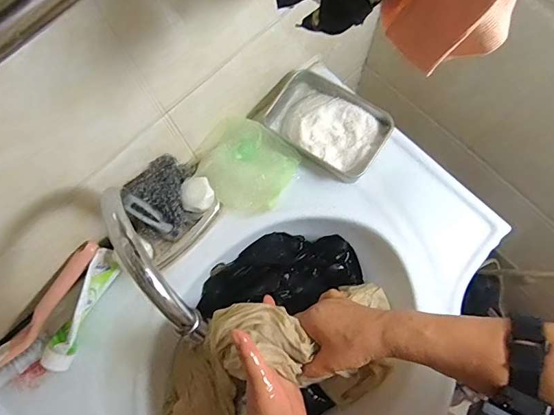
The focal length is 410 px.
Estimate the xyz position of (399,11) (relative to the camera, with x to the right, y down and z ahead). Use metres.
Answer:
(0.057, -0.091, 0.188)

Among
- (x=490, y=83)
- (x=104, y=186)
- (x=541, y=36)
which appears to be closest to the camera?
(x=104, y=186)

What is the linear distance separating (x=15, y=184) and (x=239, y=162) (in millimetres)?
262

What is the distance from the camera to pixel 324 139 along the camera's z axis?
532mm

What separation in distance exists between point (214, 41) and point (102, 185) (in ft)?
0.600

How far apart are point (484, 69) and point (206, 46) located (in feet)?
1.353

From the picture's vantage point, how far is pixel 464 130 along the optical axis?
69.9 centimetres

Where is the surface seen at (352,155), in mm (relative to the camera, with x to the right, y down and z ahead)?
(96, -66, 518)

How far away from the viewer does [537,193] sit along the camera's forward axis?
26.35 inches

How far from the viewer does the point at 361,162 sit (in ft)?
1.669

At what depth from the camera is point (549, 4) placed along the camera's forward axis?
42.8 centimetres

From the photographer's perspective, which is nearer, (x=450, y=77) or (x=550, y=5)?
(x=550, y=5)

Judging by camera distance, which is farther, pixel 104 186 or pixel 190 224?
pixel 190 224

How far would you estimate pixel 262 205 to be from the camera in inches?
20.89

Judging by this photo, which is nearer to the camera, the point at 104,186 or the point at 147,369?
the point at 104,186

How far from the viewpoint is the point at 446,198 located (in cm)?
52.2

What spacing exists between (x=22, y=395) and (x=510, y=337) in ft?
1.748

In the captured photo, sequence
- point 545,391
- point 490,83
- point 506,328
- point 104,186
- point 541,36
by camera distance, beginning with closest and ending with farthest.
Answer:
point 545,391, point 506,328, point 104,186, point 541,36, point 490,83

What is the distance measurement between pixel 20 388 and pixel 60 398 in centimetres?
5.1

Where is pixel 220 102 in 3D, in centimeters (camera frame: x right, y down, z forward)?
(-6.7, -12.4, 48.3)

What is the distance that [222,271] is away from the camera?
1.827 feet

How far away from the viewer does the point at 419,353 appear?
365mm

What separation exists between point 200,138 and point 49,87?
0.779 feet
